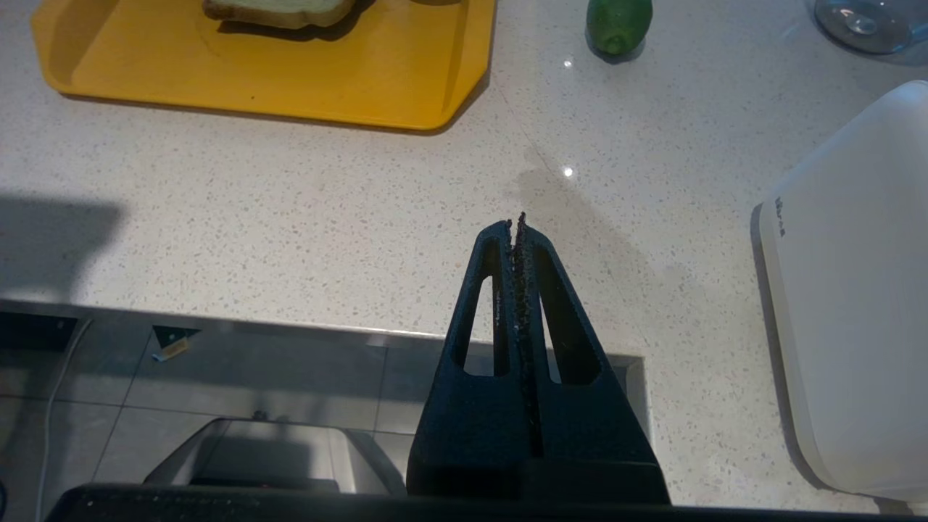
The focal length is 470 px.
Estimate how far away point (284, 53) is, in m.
0.462
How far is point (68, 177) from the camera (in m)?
0.391
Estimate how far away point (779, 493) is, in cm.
31.0
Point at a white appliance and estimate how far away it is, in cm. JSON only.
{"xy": [845, 209], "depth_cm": 29.3}
